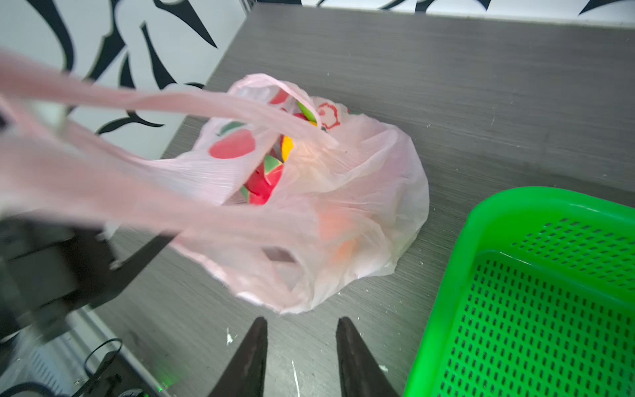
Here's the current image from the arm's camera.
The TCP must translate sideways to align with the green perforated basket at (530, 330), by twenty-three centimetres right.
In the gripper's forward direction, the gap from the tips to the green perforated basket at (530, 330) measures nine centimetres.
